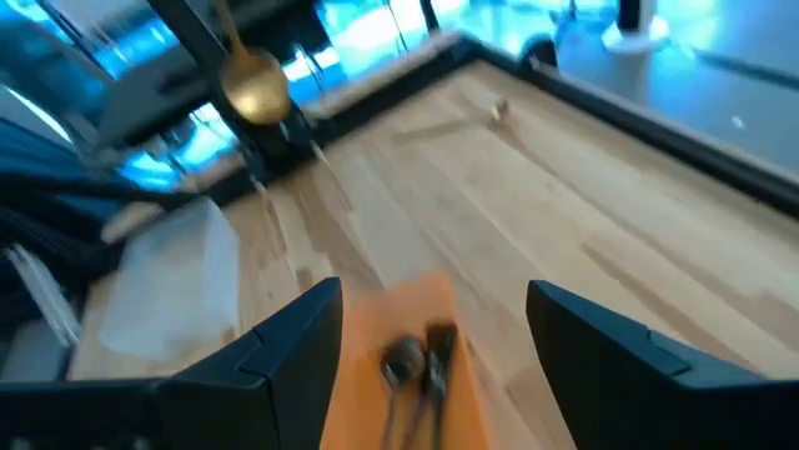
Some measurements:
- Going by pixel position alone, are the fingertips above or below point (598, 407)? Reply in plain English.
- The fingertips appear above point (598, 407) in the picture.
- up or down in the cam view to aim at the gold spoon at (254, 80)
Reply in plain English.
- Going by the hand-eye camera, the hand must shift toward the gold spoon at (254, 80) up.
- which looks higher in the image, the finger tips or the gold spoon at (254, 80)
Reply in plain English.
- In the image, the gold spoon at (254, 80) appears higher than the finger tips.
